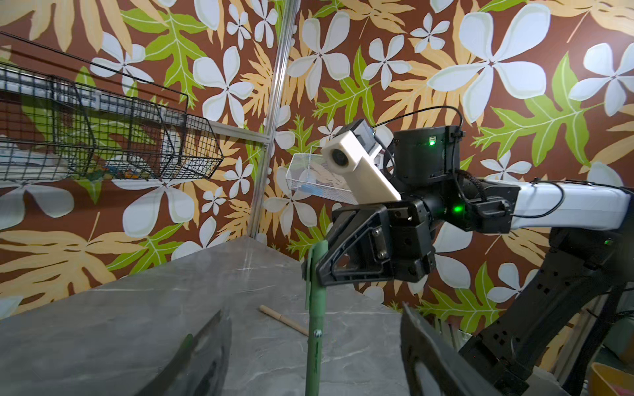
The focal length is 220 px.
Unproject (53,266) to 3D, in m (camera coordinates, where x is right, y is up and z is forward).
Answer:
(-0.512, -0.129, 0.434)

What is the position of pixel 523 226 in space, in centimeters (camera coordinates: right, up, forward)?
(25.4, -3.5, 27.1)

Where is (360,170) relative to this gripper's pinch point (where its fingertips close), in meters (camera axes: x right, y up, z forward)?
(0.045, 0.074, 0.128)

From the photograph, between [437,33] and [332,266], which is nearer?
[332,266]

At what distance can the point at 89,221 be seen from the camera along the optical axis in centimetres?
46.4

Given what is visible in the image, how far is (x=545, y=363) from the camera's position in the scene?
572 millimetres

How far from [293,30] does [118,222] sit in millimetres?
777

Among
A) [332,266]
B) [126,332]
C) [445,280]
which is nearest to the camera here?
[332,266]

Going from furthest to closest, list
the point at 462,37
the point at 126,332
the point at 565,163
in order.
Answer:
1. the point at 462,37
2. the point at 565,163
3. the point at 126,332

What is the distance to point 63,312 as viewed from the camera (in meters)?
0.427

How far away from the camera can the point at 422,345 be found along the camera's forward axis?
7.6 cm

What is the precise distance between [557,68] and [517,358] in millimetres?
597

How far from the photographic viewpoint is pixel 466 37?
58.6 cm

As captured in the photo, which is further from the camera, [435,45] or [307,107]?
[307,107]

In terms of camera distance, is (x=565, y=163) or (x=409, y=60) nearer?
(x=565, y=163)

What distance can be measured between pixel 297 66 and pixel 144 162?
0.575 meters

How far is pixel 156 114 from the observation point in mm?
486

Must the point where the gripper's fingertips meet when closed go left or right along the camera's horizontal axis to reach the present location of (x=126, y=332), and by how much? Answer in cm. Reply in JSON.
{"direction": "left", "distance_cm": 35.6}

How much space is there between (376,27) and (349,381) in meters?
0.864

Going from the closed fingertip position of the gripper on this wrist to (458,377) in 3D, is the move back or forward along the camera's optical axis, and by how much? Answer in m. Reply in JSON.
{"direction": "back", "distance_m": 0.034}

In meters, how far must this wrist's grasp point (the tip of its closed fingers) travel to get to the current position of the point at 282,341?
0.464

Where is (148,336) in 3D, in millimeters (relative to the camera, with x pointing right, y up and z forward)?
(-318, -250, 422)

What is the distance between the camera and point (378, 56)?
684 millimetres

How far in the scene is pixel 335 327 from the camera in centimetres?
56.2

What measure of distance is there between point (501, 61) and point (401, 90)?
23.7 cm

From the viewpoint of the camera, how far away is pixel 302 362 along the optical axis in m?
0.448

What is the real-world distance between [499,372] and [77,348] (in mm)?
687
